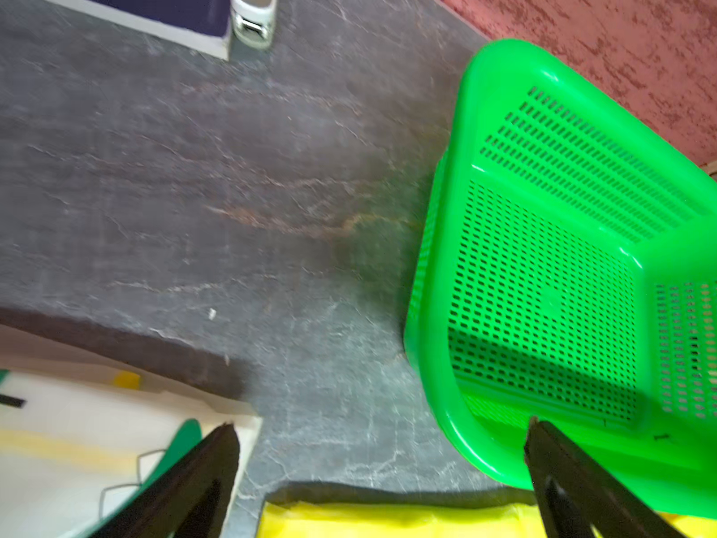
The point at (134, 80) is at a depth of 216 mm.
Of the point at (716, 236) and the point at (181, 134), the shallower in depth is the point at (181, 134).
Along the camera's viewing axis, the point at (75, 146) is 198 mm out.
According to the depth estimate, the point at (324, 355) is 219 mm from the camera.
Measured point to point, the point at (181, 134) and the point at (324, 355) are 174 mm apart.
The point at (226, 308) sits 206 mm from the camera.
